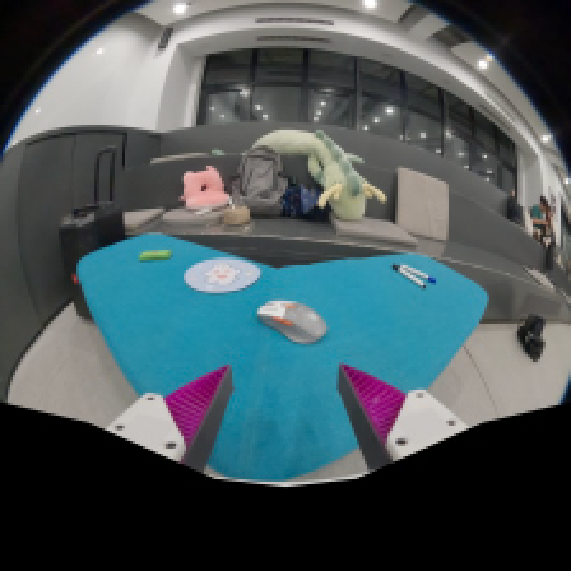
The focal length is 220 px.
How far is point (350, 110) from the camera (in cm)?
215.0
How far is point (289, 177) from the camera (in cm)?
127.7
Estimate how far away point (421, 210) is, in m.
1.275
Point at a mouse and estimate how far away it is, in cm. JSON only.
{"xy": [299, 322], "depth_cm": 35.3}
